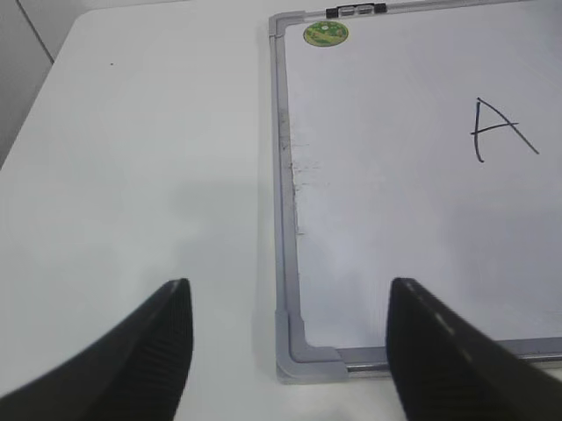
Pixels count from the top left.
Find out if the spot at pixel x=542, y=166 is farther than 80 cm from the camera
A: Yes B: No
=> B
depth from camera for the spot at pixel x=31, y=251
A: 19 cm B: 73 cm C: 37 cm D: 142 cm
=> C
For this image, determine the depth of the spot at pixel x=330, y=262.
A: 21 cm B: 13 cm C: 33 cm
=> C
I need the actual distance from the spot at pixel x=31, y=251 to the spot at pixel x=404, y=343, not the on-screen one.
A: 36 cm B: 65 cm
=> A
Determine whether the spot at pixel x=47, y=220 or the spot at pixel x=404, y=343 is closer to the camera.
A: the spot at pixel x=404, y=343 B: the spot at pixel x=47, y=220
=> A
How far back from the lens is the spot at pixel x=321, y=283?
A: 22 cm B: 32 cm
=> B
